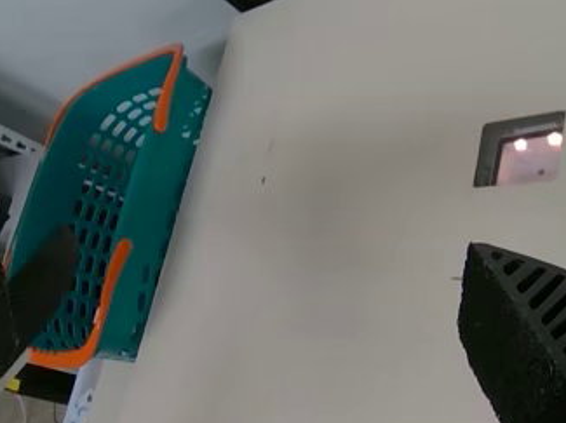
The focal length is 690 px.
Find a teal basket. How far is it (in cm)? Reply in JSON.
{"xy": [112, 173], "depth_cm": 96.2}
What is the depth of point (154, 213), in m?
0.733
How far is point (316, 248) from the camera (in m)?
0.586
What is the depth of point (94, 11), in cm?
99.5
